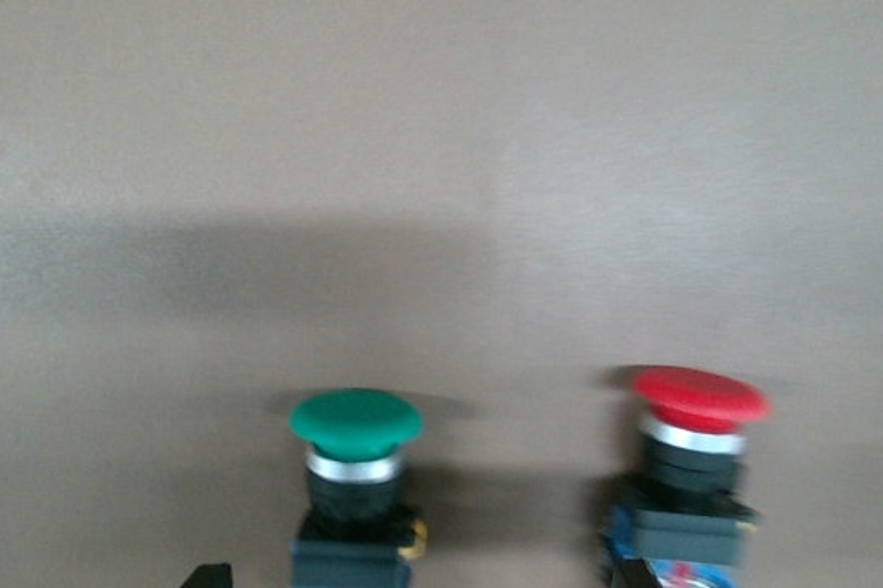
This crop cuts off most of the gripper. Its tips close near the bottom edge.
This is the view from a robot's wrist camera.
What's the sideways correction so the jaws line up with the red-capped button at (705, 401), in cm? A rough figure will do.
It's 8 centimetres to the right.
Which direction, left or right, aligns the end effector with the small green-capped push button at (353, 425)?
Hmm, left.
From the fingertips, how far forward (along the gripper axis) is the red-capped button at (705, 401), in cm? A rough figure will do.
About 2 centimetres along the axis.
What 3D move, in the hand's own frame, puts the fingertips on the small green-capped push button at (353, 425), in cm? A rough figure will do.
Move 2 centimetres to the left, 3 centimetres up and 2 centimetres forward.
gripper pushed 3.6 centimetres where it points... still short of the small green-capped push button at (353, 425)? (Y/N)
N
